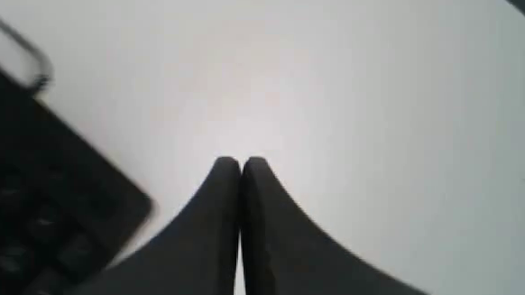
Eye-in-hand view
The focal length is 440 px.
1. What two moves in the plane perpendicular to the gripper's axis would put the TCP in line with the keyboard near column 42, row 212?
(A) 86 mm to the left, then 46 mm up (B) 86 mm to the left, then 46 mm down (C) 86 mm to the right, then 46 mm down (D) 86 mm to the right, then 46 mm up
(B)
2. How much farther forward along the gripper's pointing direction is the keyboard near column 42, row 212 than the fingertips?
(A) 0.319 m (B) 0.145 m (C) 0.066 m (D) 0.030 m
(C)
